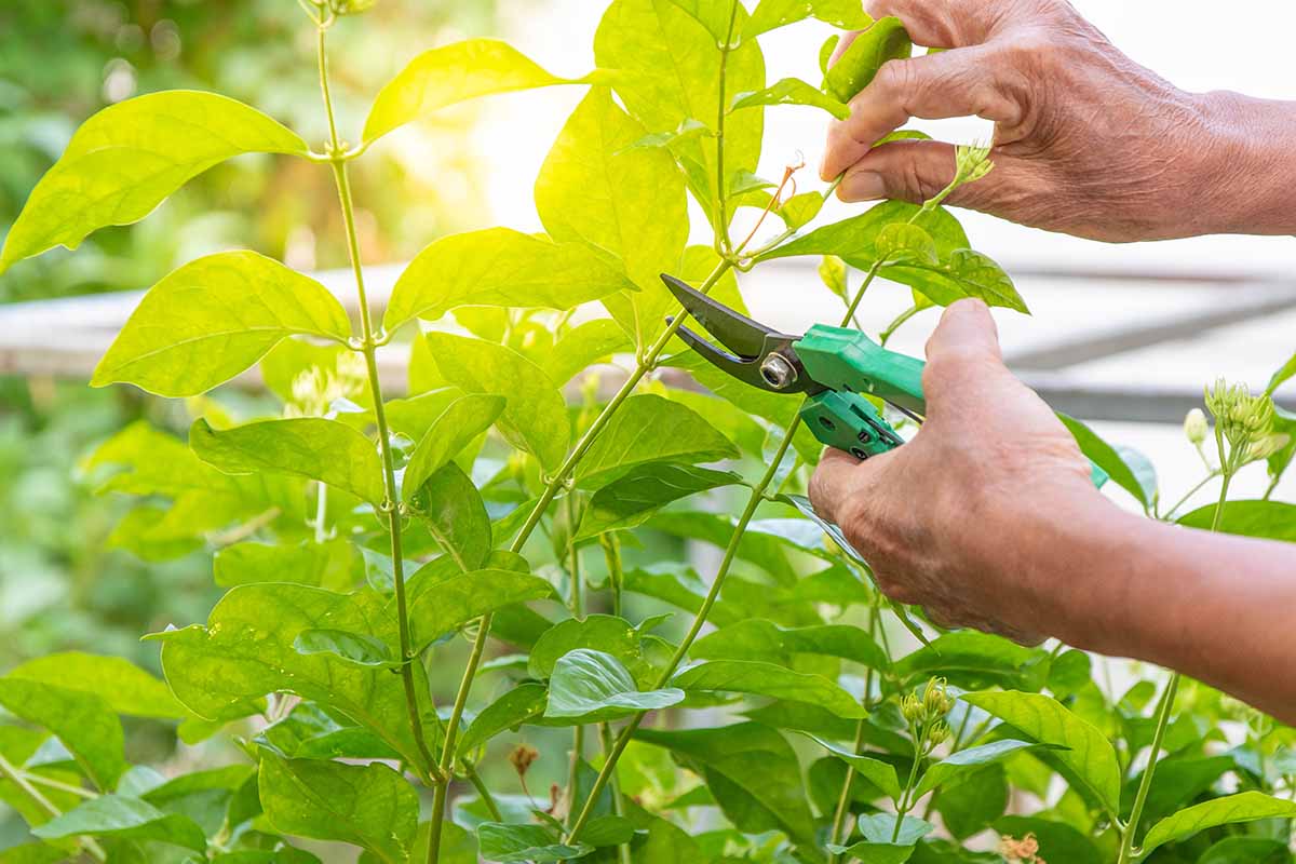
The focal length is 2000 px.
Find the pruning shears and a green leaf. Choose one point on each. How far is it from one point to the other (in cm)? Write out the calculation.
Pruning shears: at (818, 372), depth ~ 76.0 cm
Green leaf: at (277, 663), depth ~ 74.0 cm
Difference across the image ~ 23.0 cm
Depth difference = 76.0 - 74.0 = 2.0 cm
Distance = sqrt(difference across the image**2 + depth difference**2) = sqrt(23.0**2 + 2.0**2) = 23.1 cm
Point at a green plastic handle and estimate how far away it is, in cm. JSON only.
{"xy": [856, 387], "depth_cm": 76.1}
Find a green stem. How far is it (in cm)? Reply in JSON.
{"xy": [378, 420], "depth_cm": 73.1}
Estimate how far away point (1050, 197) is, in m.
0.89
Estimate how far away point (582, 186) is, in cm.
77.4
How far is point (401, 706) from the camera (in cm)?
77.2
